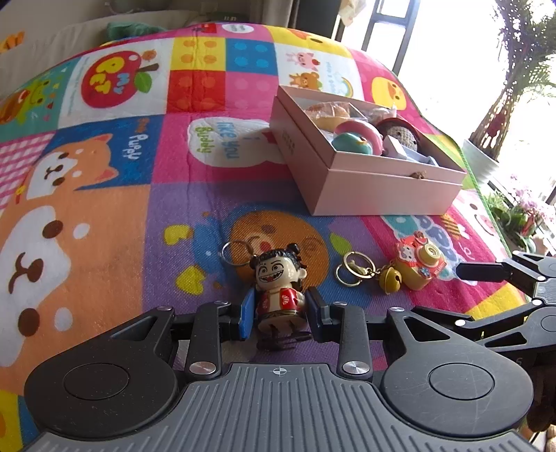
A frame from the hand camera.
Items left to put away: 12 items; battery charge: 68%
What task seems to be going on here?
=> Picking up small trinkets, perhaps to box them
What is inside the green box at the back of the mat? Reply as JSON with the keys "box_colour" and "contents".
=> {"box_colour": "pink, not green", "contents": "several small colourful items"}
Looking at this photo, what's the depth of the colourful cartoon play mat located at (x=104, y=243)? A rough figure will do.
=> Roughly 168mm from the viewpoint.
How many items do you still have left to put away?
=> I still have 12 items left to put away.
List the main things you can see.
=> Colourful cartoon mat, open box of small items, small trinkets with metal rings, black grippers, plants
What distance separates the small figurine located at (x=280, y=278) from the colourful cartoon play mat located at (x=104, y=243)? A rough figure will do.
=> Looks like 139mm.
